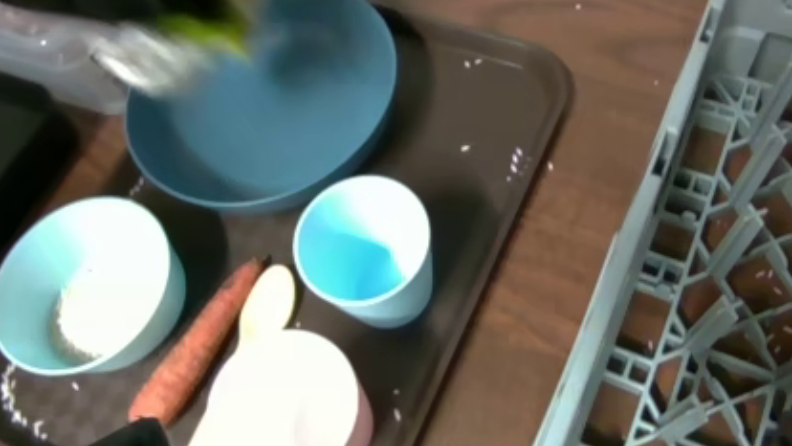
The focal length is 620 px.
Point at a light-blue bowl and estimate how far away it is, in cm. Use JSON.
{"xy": [104, 232], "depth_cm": 43.3}
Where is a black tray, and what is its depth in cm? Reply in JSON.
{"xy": [483, 90], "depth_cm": 47.6}
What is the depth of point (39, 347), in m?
0.412
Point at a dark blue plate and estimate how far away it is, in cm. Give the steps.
Location: (243, 142)
Edge pixels: (166, 190), (385, 23)
Size in the image = sqrt((385 - 166)**2 + (190 - 23)**2) = 275 px
True size ~ 19.7 cm
Distance = focal length * true size / size in the image = 620 * 19.7 / 275 = 44.4 cm
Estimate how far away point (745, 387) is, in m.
0.359
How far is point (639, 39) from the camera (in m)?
0.482
